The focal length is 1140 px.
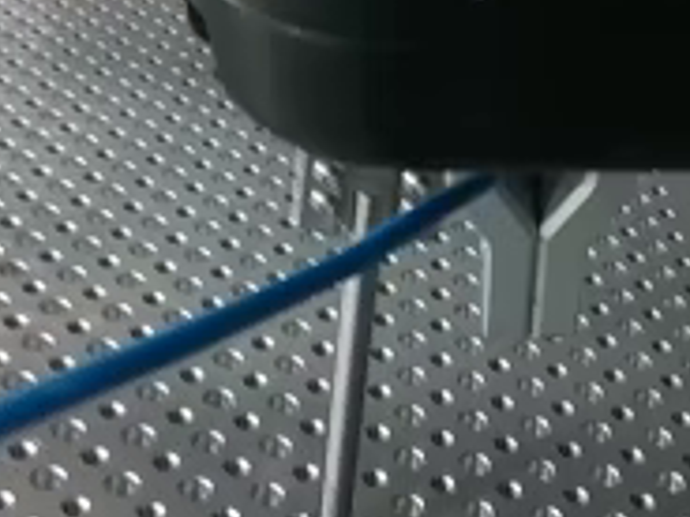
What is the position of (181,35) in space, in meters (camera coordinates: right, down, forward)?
(-0.084, -0.116, 0.602)

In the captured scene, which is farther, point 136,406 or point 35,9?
point 35,9

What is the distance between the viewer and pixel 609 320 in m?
0.41

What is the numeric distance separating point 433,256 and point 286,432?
0.384ft

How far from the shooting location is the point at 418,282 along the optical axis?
42.3cm

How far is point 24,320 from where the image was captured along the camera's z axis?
387mm

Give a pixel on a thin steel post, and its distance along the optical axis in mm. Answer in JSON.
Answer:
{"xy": [343, 387], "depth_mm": 272}

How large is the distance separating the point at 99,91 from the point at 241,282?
16.6 cm

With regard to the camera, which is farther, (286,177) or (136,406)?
(286,177)

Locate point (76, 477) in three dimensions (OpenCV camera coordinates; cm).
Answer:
(-7.4, 6.1, 32.5)

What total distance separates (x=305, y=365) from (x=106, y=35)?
0.930 feet

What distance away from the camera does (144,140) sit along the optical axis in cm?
50.1

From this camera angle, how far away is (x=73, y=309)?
0.39 meters

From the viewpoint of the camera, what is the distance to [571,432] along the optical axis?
35.6 centimetres

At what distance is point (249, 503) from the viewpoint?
1.055 ft

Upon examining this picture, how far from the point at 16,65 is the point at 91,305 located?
201 mm

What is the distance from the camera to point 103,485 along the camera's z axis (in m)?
0.33

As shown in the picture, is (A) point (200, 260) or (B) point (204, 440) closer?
(B) point (204, 440)
